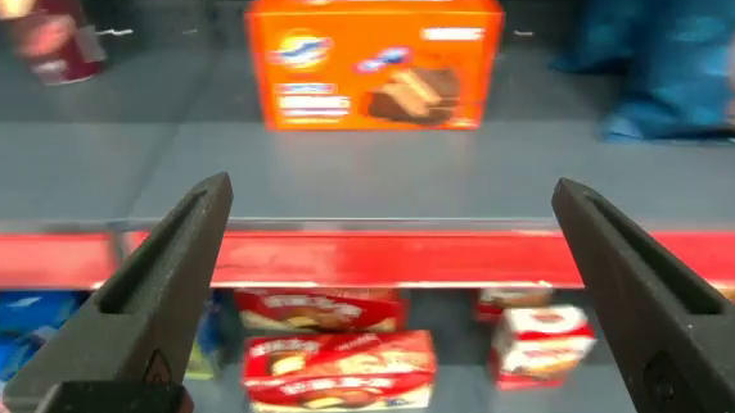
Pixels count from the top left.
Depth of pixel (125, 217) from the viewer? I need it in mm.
288 millimetres

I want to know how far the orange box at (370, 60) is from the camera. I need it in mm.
319 millimetres

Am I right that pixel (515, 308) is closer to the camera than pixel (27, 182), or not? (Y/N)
N

